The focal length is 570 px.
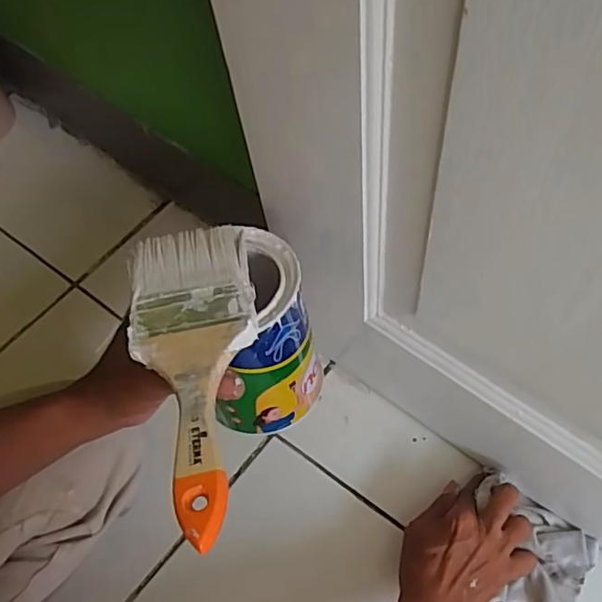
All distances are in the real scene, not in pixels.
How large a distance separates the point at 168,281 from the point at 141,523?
28.8 cm

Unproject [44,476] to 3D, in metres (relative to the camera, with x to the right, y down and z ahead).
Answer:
(-0.188, 0.133, 0.433)

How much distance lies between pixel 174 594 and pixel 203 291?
0.326m

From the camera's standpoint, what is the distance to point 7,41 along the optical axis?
0.816 meters

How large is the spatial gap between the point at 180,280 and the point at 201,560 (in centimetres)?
30.6

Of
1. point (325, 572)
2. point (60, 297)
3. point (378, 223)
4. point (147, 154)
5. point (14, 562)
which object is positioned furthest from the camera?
point (147, 154)

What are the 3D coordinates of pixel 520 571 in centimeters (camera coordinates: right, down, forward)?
(19.8, 24.4, 45.9)

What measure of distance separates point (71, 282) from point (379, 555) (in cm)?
46.8

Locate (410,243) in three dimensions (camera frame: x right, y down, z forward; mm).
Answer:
(72, -36, 373)

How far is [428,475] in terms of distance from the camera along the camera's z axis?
0.540 metres

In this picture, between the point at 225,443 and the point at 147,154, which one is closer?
the point at 225,443

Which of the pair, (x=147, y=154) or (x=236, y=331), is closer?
(x=236, y=331)

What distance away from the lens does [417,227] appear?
1.154 ft

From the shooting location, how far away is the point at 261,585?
517 millimetres

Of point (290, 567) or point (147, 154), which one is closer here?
point (290, 567)

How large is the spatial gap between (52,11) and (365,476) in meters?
0.650

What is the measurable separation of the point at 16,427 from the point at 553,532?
450 millimetres

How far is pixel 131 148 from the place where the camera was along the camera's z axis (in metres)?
0.887

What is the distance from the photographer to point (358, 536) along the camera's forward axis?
0.523 m

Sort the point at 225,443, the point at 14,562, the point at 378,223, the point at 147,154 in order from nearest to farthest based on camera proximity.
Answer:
the point at 378,223 → the point at 14,562 → the point at 225,443 → the point at 147,154

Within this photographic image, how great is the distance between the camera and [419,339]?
1.506 feet

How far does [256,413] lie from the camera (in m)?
0.423

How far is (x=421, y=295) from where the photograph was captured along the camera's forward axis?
401 mm
